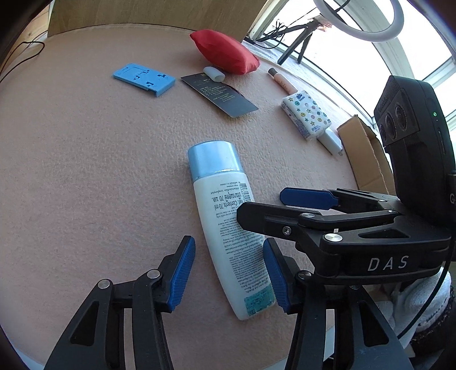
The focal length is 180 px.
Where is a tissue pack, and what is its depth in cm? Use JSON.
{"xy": [306, 118], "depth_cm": 22.4}
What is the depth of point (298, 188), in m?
0.165
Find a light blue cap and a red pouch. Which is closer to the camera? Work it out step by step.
Light blue cap: at (215, 160), depth ~ 12.4 cm
Red pouch: at (225, 51), depth ~ 18.2 cm
Comparison: 12.4 < 18.2
Closer: light blue cap
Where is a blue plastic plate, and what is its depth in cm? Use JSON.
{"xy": [143, 78], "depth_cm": 15.1}
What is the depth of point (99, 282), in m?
0.061
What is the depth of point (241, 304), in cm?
10.9
